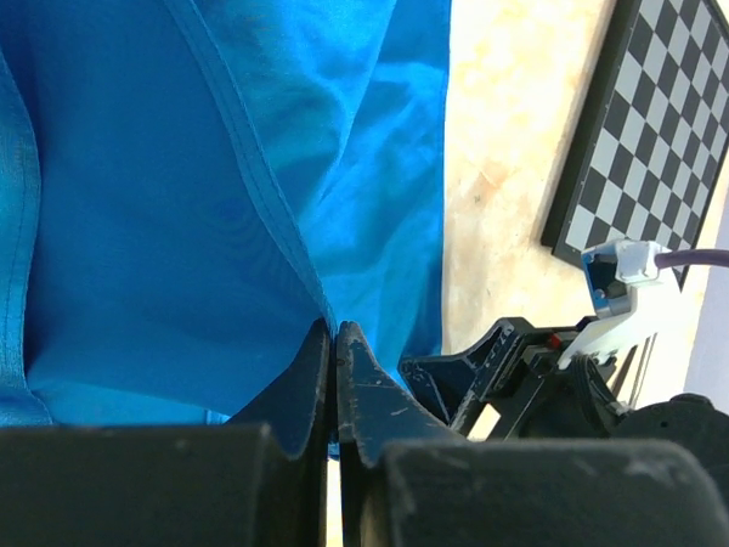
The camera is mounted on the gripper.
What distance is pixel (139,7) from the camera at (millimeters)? 190
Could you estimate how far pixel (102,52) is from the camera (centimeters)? 19.6
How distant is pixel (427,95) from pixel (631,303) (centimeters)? 17.8
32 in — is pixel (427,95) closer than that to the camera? Yes.
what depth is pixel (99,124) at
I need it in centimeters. 20.6
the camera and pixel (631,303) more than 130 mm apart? Yes.
